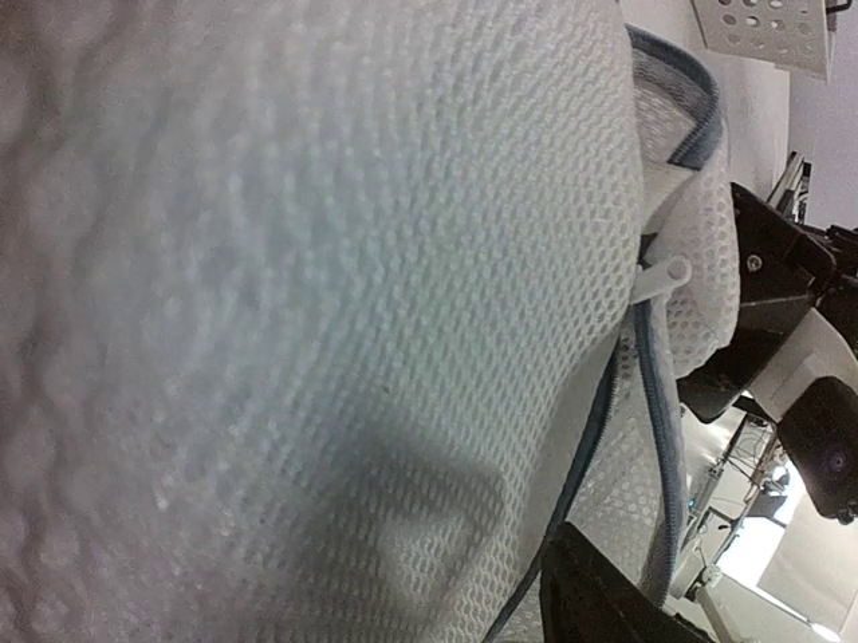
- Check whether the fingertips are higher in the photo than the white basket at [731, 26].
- no
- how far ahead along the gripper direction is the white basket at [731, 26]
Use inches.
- 7.1 in
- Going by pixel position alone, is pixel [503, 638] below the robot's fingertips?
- yes
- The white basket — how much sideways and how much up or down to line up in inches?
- 7.3 in to the right and 6.3 in up
